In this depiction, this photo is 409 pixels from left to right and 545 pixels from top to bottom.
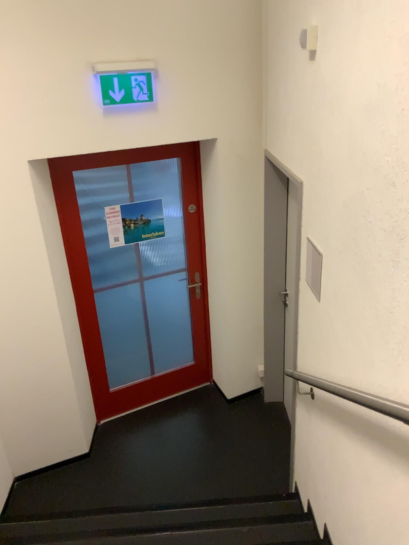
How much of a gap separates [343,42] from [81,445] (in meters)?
2.97

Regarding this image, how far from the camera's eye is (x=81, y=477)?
3.07 meters

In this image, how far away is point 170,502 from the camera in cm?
278

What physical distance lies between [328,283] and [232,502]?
1638 mm

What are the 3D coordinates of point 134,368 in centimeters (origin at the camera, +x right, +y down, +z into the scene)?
(-56, 82, 362)

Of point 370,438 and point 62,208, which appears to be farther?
point 62,208

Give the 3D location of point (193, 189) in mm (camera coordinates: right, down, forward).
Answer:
(-70, -557, 3264)

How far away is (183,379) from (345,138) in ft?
9.27

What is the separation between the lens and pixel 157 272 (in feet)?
11.3

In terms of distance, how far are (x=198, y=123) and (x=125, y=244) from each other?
1.00 metres

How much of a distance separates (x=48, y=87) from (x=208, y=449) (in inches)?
101

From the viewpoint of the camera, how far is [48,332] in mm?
2799

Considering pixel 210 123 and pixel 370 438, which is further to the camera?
pixel 210 123

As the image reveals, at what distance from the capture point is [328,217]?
5.71 ft

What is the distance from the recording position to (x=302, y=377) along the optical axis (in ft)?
6.38

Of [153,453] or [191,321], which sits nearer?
[153,453]

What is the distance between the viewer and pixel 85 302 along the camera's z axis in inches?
125

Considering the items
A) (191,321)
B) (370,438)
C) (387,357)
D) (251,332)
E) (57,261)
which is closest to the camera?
(387,357)

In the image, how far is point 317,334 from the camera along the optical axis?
203 cm

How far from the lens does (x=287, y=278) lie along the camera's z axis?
3137 mm

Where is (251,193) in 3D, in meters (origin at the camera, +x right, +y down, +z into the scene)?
(0.32, -0.49, 3.06)

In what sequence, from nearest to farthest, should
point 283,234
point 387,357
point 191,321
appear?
1. point 387,357
2. point 283,234
3. point 191,321

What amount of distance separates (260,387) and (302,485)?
127 centimetres
